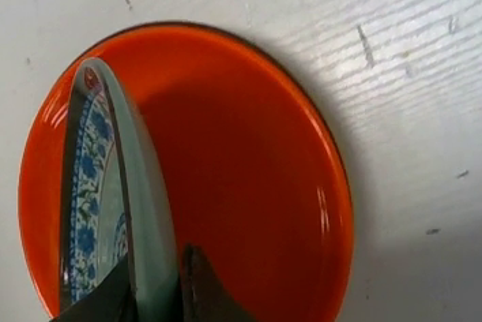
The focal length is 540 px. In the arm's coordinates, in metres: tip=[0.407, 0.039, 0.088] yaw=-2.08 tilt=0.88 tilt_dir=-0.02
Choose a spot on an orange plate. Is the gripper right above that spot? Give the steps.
Orange plate: pixel (259, 205)
Where the gripper would land: (253, 224)
Error right in the image ≈ 0.003 m
Error up in the image ≈ 0.007 m
Image right, in the arm's axes = (cos(yaw), sin(yaw)) = (cos(-2.08), sin(-2.08)) = (-0.487, -0.873)
Image up, in the arm's axes = (-sin(yaw), cos(yaw)) = (0.873, -0.487)
Move = error right * image right + error up * image up = 0.003 * (-0.487, -0.873) + 0.007 * (0.873, -0.487) = (0.005, -0.006) m
New position = tip + move = (0.407, 0.039) + (0.005, -0.006) = (0.412, 0.033) m
Length of the move = sqrt(0.005^2 + (-0.006)^2) = 0.008 m
Lined up (within 0.02 m)? 0.008 < 0.02, so yes
